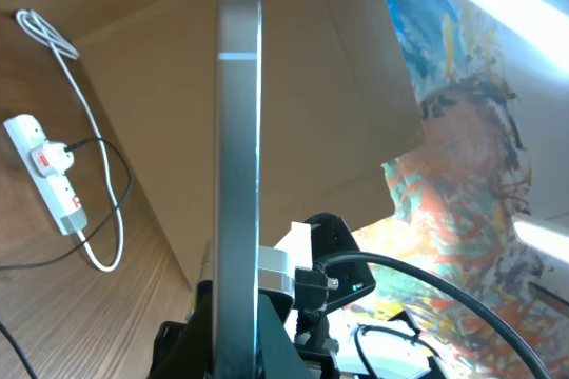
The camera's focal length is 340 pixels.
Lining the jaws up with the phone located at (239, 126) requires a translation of 0 cm right and 5 cm up.
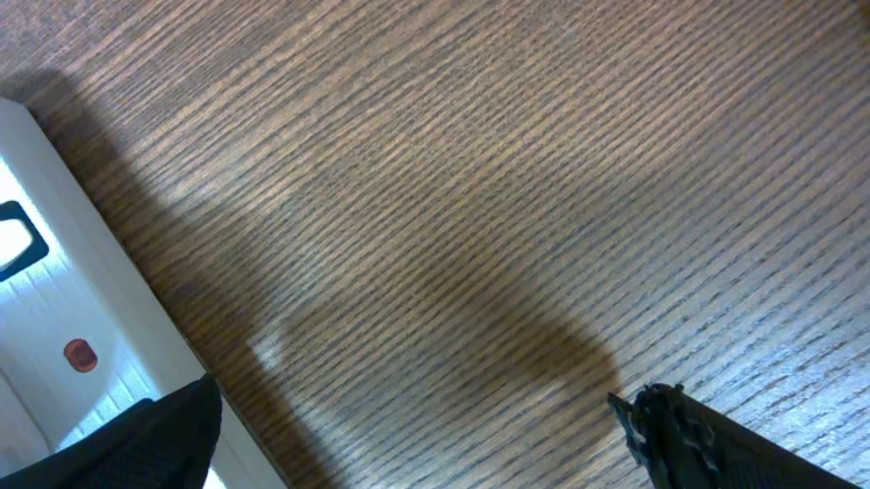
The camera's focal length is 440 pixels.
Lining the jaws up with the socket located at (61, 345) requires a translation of 8 cm left and 1 cm up.
